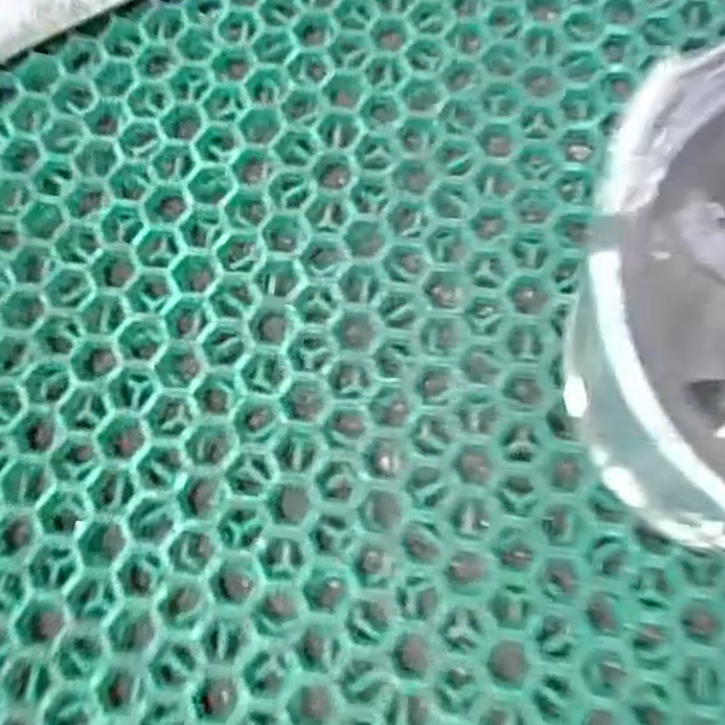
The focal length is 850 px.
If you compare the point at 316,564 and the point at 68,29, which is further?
the point at 68,29

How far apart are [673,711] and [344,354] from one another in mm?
108

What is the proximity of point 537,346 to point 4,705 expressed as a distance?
142mm

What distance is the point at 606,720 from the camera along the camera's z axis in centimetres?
18.5

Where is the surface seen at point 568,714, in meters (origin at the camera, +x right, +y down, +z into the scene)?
(0.045, 0.075, 0.187)

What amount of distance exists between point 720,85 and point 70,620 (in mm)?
177

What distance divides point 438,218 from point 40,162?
10.7 centimetres

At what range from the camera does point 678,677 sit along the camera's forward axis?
184 mm

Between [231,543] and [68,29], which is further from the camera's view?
[68,29]

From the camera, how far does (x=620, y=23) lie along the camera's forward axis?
217 mm

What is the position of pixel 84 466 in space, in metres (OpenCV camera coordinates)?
(-0.064, 0.023, 0.215)

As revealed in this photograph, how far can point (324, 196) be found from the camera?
0.714 ft

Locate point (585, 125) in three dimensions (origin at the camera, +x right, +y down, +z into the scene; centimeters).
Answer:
(5.8, -6.2, 21.1)

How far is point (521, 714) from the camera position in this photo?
0.619 ft

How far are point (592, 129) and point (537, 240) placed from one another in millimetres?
33

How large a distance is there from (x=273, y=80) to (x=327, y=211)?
0.136 ft

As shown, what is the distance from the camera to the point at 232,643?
20.1cm

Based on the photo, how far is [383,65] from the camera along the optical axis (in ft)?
0.737

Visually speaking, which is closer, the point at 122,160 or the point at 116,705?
the point at 116,705

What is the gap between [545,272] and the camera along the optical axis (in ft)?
0.673

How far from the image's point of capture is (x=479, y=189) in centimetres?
21.2
